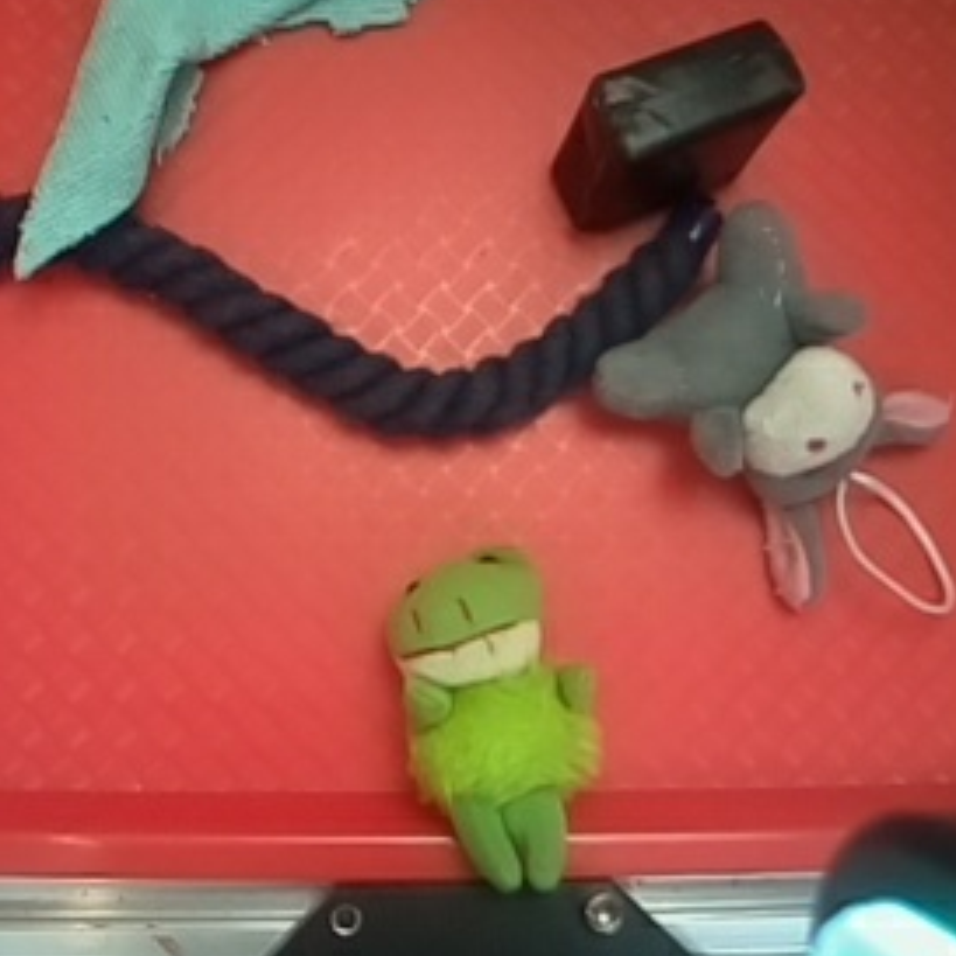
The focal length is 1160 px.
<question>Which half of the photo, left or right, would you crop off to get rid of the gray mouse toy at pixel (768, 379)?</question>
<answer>right</answer>
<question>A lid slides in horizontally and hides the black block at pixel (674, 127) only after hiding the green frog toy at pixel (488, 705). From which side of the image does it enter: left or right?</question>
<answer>left</answer>
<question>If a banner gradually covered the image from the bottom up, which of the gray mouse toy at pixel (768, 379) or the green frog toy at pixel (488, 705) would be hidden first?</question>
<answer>the green frog toy</answer>
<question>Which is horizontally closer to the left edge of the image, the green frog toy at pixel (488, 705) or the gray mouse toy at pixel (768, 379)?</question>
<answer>the green frog toy</answer>
